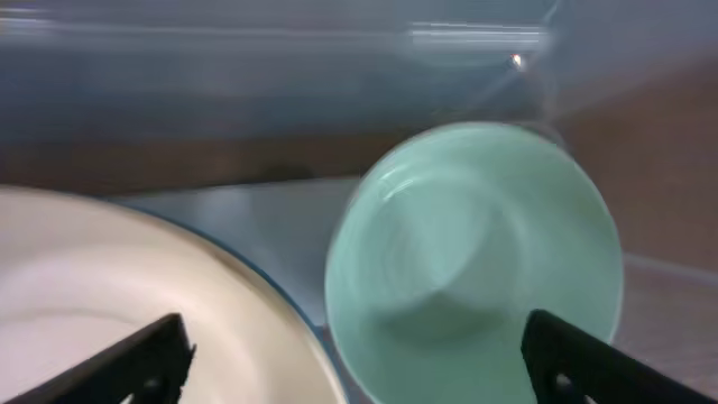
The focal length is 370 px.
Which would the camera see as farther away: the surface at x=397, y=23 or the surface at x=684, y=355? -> surface at x=684, y=355
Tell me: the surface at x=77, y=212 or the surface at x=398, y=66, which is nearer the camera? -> surface at x=77, y=212
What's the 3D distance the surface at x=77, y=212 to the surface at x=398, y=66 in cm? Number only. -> 15.4
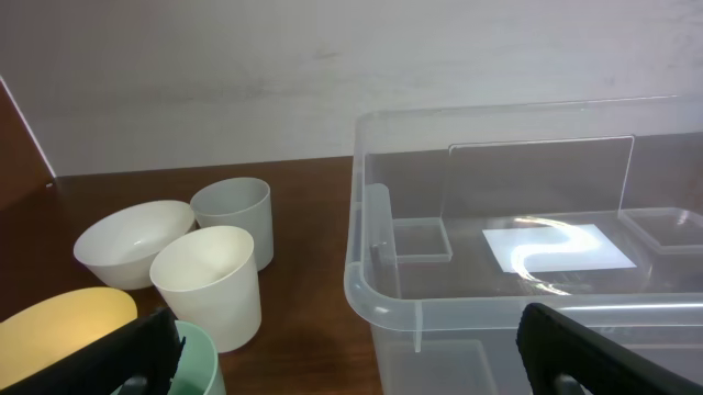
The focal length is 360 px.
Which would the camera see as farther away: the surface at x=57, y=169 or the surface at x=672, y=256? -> surface at x=57, y=169
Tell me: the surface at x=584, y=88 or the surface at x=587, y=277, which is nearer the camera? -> surface at x=587, y=277
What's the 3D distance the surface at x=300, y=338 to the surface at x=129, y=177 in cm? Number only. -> 50.6
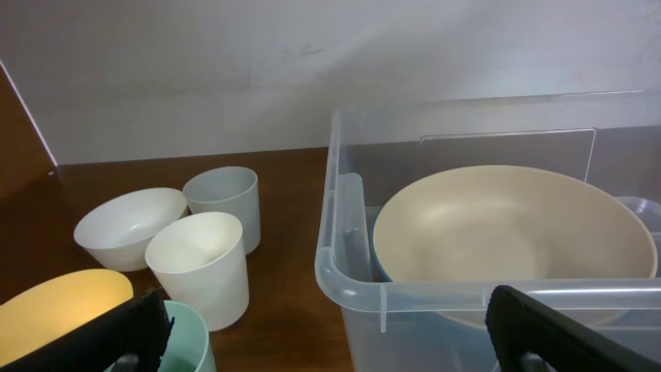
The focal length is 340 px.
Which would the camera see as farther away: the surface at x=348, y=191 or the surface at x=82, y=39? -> surface at x=82, y=39
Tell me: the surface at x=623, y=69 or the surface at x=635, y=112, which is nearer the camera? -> surface at x=635, y=112
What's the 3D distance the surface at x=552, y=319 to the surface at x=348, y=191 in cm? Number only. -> 14.0
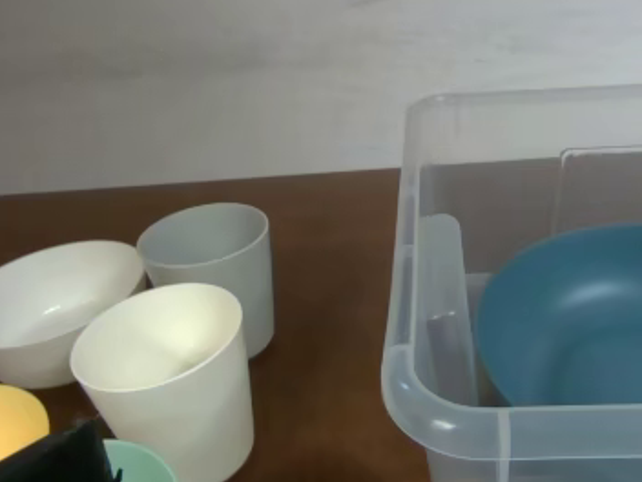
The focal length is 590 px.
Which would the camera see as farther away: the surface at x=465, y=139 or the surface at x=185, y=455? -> surface at x=465, y=139
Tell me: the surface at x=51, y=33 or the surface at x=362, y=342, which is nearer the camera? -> surface at x=362, y=342
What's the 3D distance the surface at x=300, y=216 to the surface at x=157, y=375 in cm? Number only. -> 26.8
